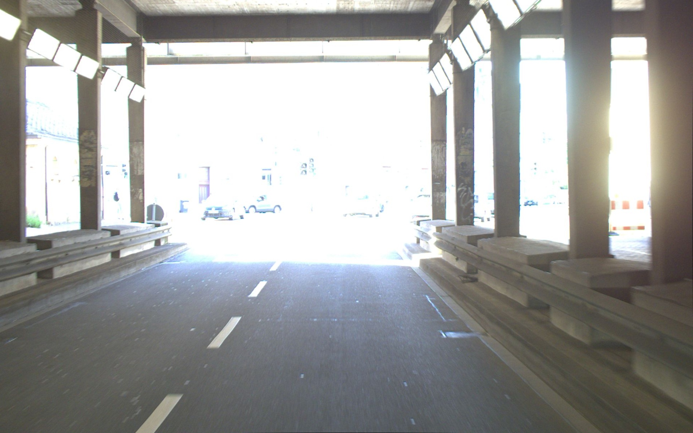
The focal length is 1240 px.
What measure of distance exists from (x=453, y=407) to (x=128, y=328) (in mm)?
6561

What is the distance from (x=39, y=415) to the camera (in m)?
8.91

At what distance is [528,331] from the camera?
40.7ft

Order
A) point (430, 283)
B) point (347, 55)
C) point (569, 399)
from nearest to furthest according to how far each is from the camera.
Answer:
point (569, 399)
point (430, 283)
point (347, 55)

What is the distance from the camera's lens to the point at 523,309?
1443 centimetres

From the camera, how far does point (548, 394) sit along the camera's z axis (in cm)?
975

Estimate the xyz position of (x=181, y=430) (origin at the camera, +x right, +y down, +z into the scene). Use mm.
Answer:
(-1068, 1426, 8126)

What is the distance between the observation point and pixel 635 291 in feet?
34.3

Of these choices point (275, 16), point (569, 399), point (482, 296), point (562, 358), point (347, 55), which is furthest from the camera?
point (347, 55)

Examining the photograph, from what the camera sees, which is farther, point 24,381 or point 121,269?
point 121,269

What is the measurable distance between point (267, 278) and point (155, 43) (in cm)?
1137

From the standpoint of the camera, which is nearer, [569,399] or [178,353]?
[569,399]

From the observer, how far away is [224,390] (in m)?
9.79

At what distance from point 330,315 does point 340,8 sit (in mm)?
16879

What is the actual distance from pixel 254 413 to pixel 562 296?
4.21 metres

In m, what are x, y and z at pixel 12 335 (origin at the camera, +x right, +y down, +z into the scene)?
(-3.87, 1.43, 14.40)

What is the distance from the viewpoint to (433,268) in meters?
24.5

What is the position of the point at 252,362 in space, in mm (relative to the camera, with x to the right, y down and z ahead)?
(-850, 1377, 11400)

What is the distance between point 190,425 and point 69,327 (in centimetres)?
702

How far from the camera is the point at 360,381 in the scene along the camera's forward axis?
10.3 m

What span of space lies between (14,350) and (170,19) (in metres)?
20.9

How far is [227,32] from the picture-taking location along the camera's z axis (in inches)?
1293

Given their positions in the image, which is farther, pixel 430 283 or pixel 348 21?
pixel 348 21
